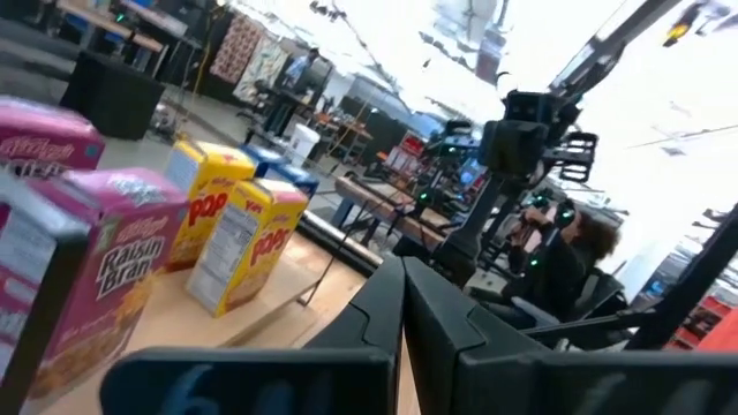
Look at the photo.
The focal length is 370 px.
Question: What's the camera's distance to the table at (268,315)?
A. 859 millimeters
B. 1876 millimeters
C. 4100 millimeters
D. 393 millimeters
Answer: D

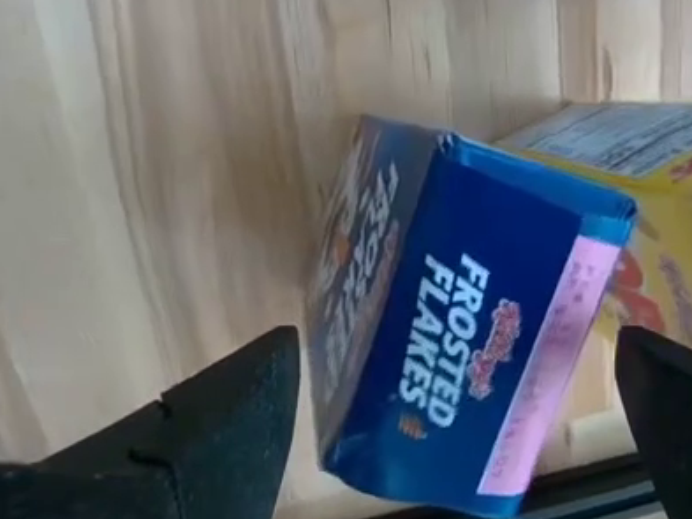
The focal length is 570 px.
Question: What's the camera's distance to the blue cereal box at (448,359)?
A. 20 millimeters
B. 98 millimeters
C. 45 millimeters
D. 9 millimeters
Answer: B

